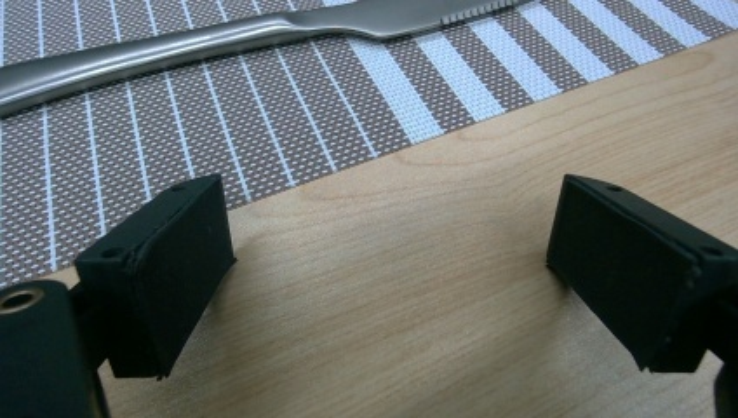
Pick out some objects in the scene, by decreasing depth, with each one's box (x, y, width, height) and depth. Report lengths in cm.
gray striped placemat: [0, 0, 738, 287], 12.0 cm
silver table knife: [0, 0, 527, 117], 11.9 cm

